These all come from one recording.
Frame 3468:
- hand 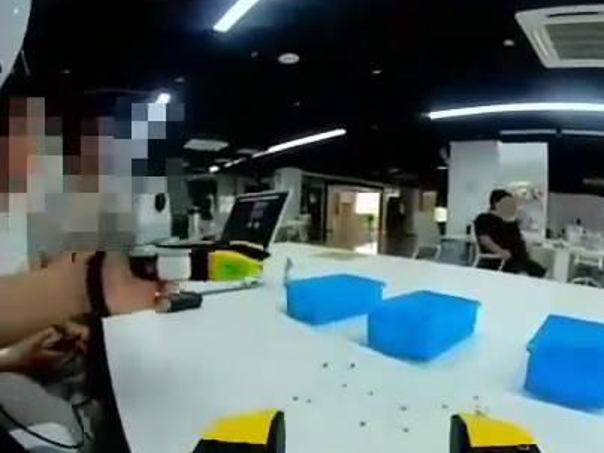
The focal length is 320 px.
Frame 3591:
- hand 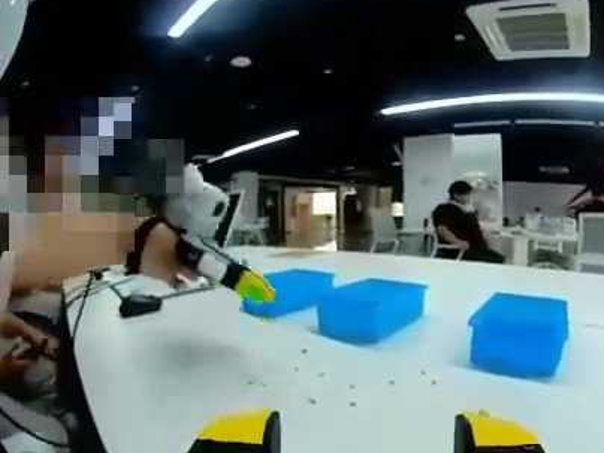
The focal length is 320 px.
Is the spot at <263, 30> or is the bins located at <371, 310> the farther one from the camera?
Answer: The spot at <263, 30>.
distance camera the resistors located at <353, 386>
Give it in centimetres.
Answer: 29.0 centimeters.
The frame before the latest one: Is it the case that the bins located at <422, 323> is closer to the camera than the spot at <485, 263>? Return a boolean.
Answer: True
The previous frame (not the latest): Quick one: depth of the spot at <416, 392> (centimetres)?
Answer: 28.4 centimeters.
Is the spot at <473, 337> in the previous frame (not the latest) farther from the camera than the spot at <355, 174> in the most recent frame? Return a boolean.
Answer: False
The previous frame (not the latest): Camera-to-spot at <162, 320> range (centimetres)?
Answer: 51.4 centimeters.
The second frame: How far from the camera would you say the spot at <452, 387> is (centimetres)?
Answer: 26.1 centimeters.
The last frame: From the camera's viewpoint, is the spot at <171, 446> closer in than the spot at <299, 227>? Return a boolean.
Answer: True
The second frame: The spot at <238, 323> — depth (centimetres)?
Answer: 51.1 centimeters.
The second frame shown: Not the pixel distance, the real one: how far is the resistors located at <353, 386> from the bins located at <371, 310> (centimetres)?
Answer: 12.8 centimeters.
